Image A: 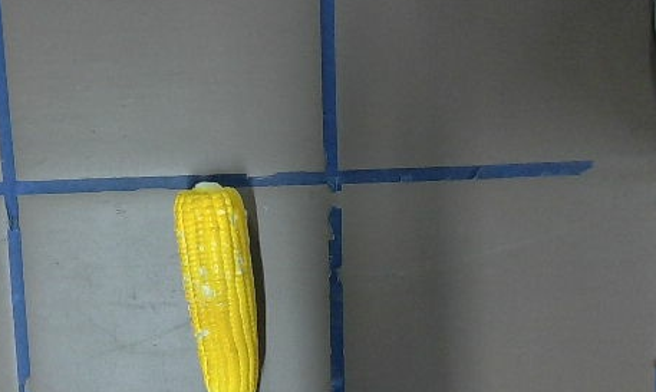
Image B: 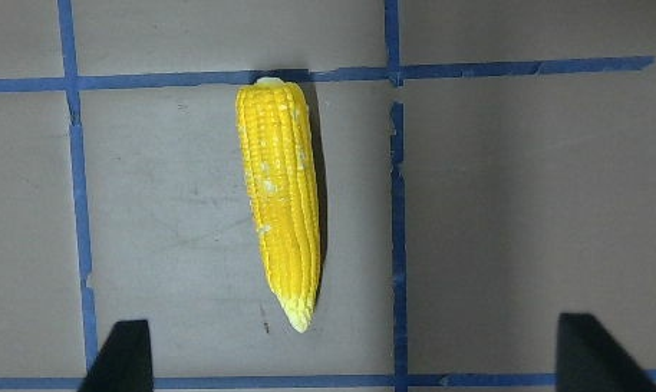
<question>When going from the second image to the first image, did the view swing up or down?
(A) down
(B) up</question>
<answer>B</answer>
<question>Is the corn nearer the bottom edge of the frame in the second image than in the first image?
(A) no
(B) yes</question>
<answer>A</answer>
